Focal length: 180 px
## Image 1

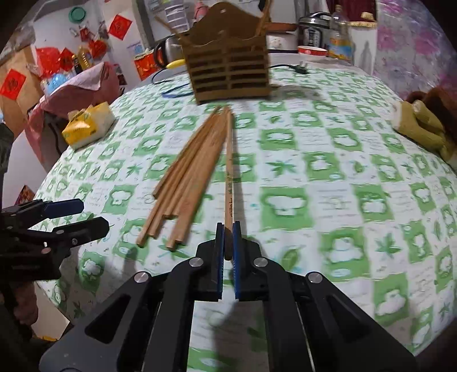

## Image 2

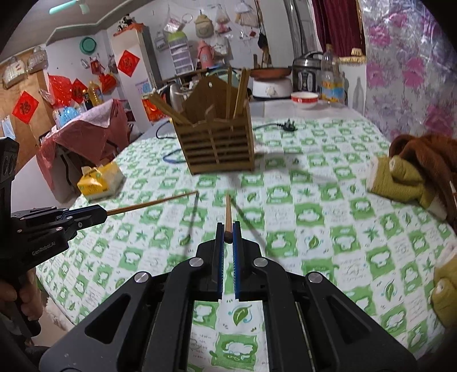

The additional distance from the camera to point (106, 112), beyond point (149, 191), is 1.016 m.
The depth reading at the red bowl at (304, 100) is 0.603 m.
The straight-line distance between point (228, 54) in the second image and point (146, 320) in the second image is 2.565 m.
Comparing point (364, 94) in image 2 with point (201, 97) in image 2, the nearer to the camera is point (201, 97) in image 2.
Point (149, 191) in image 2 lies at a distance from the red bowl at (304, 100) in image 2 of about 0.641 m.
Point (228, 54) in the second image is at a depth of 1.896 m.
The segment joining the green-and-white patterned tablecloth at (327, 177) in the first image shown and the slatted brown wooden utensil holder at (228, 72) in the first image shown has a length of 0.231 m.
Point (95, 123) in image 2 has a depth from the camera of 1.268 m.
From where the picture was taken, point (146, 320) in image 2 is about 0.048 m away.
